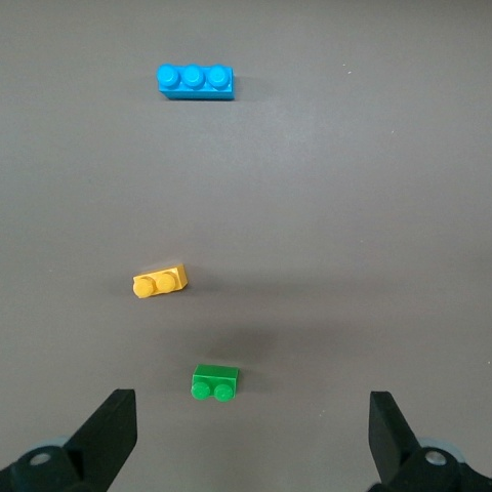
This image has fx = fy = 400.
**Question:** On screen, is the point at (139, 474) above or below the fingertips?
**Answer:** Below

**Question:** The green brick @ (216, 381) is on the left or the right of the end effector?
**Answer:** Left

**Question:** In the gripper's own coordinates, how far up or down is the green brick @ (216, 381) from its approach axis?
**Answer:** 15.9 cm down

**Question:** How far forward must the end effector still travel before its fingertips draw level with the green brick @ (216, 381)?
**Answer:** 38.7 cm

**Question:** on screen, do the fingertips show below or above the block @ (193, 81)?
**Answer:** Below

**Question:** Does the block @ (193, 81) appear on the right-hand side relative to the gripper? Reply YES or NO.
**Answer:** NO

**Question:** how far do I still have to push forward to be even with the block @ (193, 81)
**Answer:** 36.0 cm

